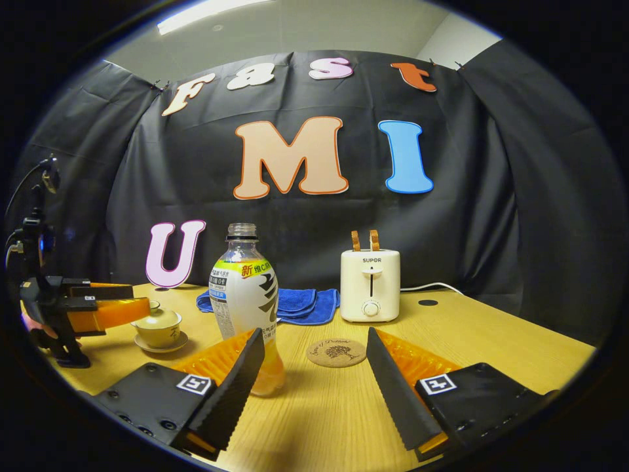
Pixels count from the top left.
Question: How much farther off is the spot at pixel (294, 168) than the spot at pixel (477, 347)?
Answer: 0.42 m

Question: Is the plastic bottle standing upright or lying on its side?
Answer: The bottle is standing upright.

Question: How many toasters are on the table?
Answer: One

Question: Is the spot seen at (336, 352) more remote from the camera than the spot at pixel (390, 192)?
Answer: no

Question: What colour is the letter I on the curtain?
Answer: Blue

